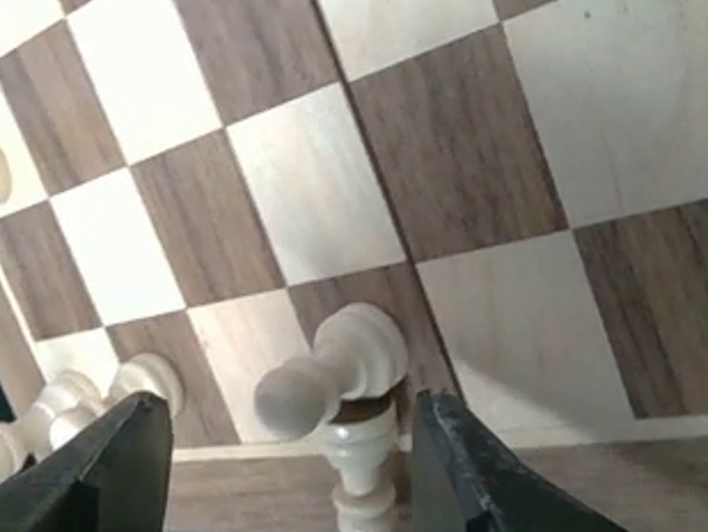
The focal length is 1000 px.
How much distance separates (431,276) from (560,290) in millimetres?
22

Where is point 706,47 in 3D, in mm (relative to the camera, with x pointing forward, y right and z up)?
(124, 43, 27)

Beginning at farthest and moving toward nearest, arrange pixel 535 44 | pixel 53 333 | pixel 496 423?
pixel 53 333, pixel 496 423, pixel 535 44

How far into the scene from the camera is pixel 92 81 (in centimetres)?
19.3

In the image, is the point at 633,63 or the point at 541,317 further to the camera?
the point at 541,317

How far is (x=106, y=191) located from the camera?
0.664 ft

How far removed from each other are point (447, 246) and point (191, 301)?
0.064 meters

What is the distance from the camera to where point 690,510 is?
0.485ft

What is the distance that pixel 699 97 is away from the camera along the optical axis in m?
0.126

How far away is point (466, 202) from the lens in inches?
5.99

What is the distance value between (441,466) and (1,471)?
129 mm

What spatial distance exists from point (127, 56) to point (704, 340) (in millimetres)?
113

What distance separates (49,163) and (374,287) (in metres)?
0.084

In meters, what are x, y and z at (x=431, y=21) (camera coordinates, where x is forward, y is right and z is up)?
(0.144, 0.011, 0.035)

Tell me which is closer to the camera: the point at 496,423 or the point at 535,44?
the point at 535,44

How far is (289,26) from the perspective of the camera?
0.160 meters

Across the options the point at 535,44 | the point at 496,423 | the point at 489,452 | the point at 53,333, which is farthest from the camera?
the point at 53,333

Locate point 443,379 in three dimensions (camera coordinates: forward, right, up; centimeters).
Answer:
(16.7, 1.5, -1.9)

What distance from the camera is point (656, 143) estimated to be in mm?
131

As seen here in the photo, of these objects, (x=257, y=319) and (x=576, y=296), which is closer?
(x=576, y=296)

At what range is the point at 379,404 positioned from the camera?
0.167 m

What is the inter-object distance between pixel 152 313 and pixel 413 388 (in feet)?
0.217

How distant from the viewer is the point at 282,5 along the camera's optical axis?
0.159 metres
